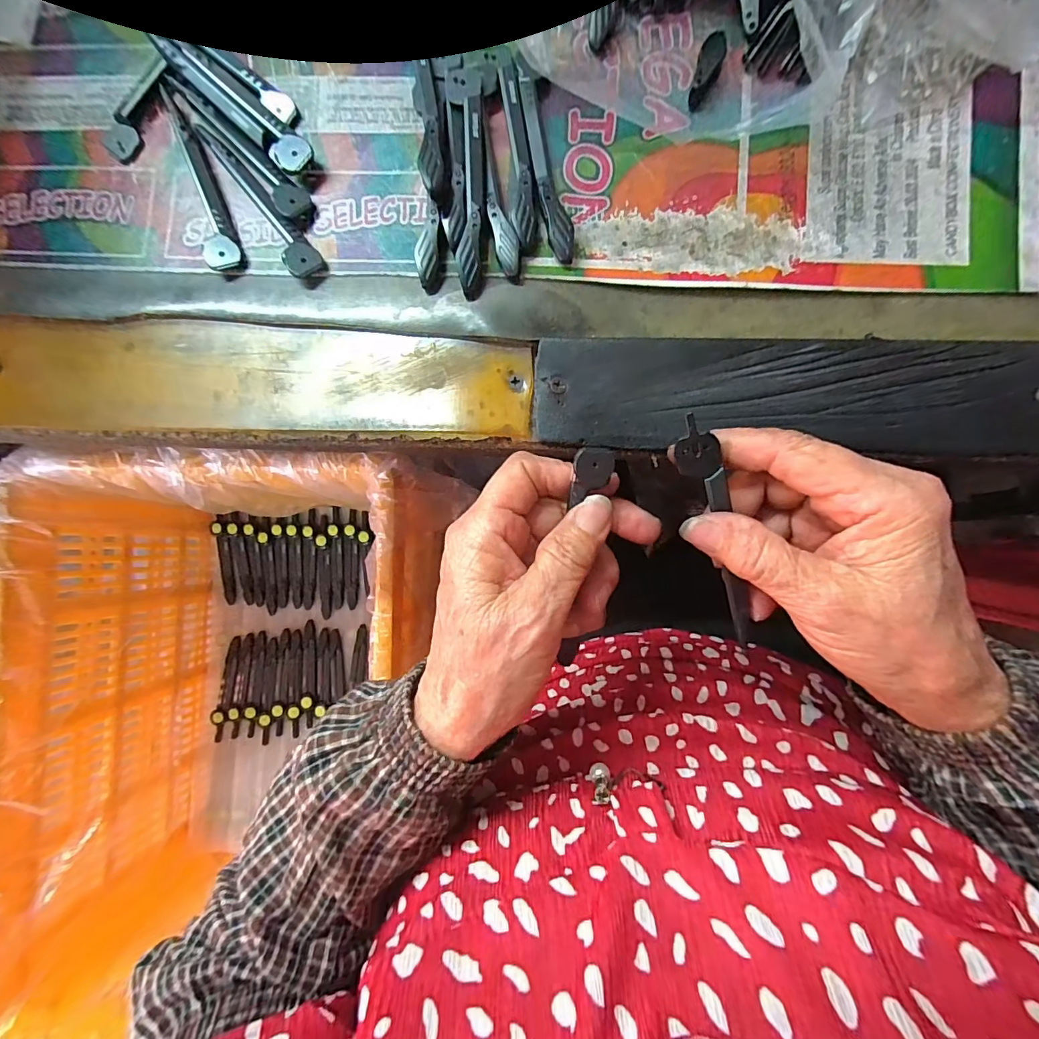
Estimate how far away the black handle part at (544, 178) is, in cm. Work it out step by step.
Opposite edges: (525, 66), (568, 266)
True span ≈ 9.7 cm
Apparent span = √((568 − 525)² + (266 − 66)²) = 205 px
Focal length ≈ 450 px
Depth = focal length × true span / apparent span = 450 × 9.7 / 205 = 21.3 cm
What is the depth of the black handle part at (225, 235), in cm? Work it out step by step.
Opposite edges: (167, 87), (225, 273)
True span ≈ 9.9 cm
Apparent span = √((225 − 167)² + (273 − 87)²) = 195 px
Depth = focal length × true span / apparent span = 450 × 9.9 / 195 = 22.8 cm
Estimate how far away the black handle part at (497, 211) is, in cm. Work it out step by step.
Opposite edges: (484, 123), (517, 279)
True span ≈ 7.5 cm
Apparent span = √((517 − 484)² + (279 − 123)²) = 159 px
Depth = focal length × true span / apparent span = 450 × 7.5 / 159 = 21.2 cm
